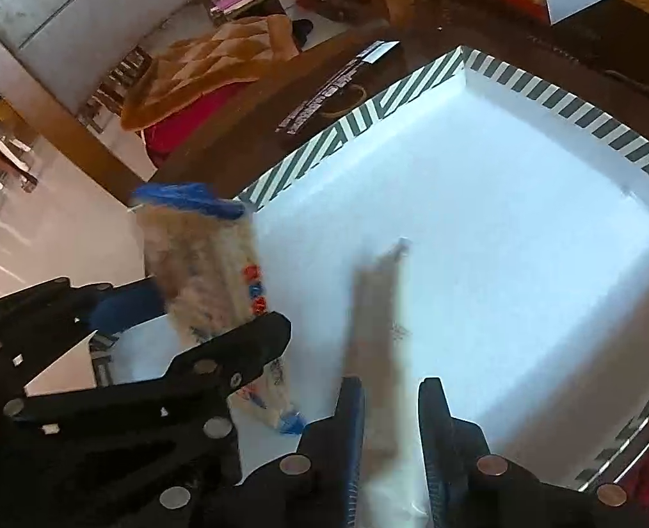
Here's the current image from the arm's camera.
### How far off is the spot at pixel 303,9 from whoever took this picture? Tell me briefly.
It's 137 centimeters away.

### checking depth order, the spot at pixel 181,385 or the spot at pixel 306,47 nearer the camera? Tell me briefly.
The spot at pixel 181,385 is closer to the camera.

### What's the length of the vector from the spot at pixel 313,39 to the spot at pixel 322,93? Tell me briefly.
Best guess: 111 centimeters.

